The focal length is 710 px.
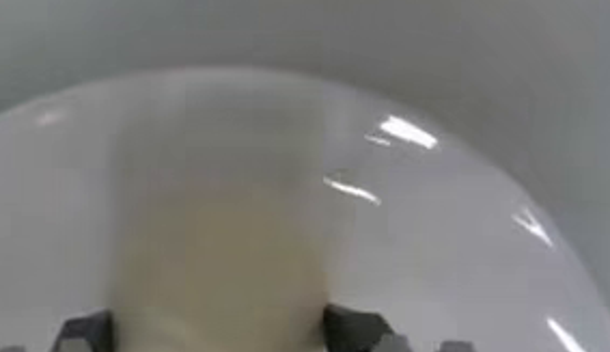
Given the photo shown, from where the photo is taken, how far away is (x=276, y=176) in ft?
0.77

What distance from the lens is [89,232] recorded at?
22.1 cm

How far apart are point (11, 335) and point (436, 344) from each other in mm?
148

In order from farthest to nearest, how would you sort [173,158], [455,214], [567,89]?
[567,89] → [455,214] → [173,158]

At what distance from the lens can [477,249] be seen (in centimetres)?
25.9

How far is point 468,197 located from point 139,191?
0.11 meters

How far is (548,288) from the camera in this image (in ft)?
0.87

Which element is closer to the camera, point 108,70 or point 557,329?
point 108,70

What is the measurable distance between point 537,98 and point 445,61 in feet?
0.13

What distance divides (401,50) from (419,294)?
0.09m

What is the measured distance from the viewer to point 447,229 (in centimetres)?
25.6

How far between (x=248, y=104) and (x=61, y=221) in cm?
7.0

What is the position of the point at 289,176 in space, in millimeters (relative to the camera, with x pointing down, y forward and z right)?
(0, 237, -6)

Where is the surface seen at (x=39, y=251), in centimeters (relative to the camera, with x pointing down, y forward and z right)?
(2.4, 21.7, -8.5)

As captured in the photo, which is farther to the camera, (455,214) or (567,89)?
(567,89)

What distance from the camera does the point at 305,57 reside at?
0.841 ft

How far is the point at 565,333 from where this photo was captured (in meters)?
0.27

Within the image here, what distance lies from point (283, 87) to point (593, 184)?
13.7 cm

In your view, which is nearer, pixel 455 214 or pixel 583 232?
pixel 455 214

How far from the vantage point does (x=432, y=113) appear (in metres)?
0.27

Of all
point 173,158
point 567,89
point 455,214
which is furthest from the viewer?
point 567,89

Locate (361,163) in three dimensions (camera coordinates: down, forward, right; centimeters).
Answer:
(-0.4, 24.2, 1.7)

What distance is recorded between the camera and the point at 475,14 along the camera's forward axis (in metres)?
0.27
